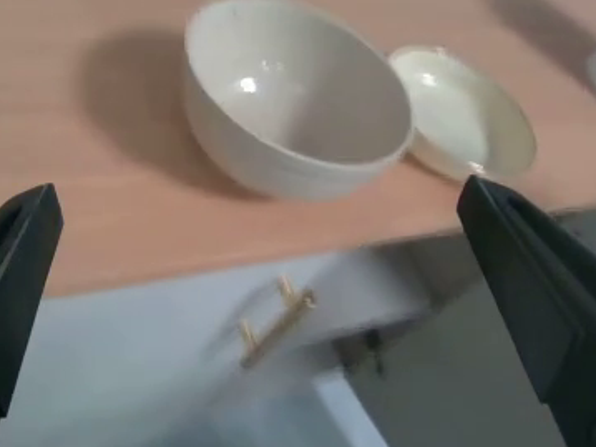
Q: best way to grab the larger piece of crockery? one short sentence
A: Pinch its rim gently with one finger inside and one outside, since it may be breakable.
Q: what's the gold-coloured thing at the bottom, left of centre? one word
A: Handle
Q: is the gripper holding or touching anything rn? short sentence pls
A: No, the jaws are open with nothing between their tips.
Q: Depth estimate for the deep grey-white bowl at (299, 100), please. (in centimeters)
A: 36.8 cm
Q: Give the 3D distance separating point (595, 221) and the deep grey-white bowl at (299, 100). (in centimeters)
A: 45.2 cm
